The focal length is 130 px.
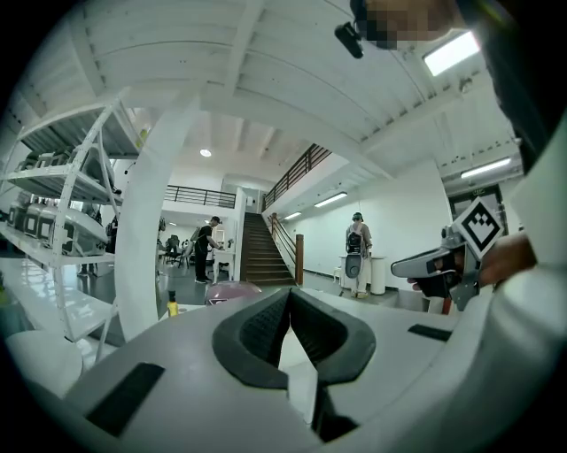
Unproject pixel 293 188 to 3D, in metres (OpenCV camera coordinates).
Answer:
(0.216, -1.111, 3.932)

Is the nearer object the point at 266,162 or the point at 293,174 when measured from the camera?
the point at 293,174

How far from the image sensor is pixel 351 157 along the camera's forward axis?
1945 millimetres

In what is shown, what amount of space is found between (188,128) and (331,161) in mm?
2419

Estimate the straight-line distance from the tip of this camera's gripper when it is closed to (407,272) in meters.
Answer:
0.206

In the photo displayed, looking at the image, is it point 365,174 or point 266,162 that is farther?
point 266,162

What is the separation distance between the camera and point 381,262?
7.213ft

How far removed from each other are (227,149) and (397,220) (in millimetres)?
8062

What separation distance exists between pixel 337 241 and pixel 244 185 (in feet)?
19.810

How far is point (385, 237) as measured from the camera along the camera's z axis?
2.505 meters

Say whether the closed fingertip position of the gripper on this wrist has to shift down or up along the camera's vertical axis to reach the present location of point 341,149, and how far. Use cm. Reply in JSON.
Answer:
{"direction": "up", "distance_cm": 120.2}

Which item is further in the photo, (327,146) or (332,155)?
(332,155)

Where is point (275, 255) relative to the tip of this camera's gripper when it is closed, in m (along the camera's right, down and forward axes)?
(-0.339, 0.910, 4.003)

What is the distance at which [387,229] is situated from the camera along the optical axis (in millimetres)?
2490

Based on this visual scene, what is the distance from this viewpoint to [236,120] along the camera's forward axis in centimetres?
467.0

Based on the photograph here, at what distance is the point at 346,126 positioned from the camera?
1.591m

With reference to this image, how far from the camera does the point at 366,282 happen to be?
226.3 centimetres

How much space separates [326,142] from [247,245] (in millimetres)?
2418

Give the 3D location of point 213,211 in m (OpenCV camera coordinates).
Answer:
(-3.670, -0.686, 6.156)

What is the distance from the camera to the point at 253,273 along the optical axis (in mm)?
3156

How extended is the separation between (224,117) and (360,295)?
293.19 inches

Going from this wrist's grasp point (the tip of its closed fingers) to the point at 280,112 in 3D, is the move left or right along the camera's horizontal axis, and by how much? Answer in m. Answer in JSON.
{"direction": "left", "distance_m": 0.082}

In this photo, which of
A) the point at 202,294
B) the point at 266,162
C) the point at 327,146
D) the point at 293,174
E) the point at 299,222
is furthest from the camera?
the point at 266,162

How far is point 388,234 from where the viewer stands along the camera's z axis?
8.060 feet

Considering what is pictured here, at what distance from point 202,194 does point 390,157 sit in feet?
24.460

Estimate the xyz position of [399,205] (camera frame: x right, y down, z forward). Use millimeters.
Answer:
(2349, -398, 2286)

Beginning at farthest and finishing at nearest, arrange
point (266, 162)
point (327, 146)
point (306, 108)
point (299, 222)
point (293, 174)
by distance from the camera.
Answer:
point (266, 162) > point (299, 222) > point (293, 174) > point (327, 146) > point (306, 108)
